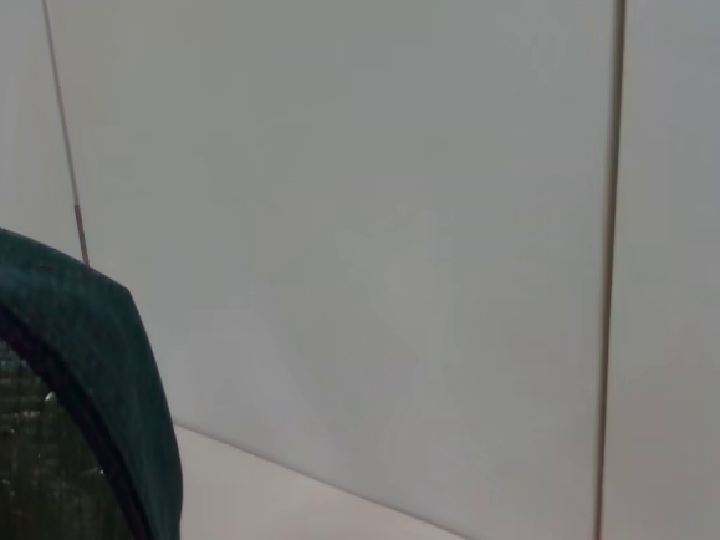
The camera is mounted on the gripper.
Q1. Need to know the nearer one: pixel [509, 464] or pixel [665, 405].
(a) pixel [665, 405] (b) pixel [509, 464]
A1. a

Q2. Depth of pixel [325, 431] from the viewer?
(a) 444 mm (b) 775 mm (c) 1353 mm (d) 2361 mm
A2. a

Q3. Is pixel [432, 538] nearer to the camera than pixel [91, 96], or the other way round?
(a) pixel [432, 538] (b) pixel [91, 96]
A3. a

Q4. So how far away from us is pixel [716, 280] in this picture?
(a) 43 mm (b) 269 mm (c) 146 mm (d) 79 mm
A4. b

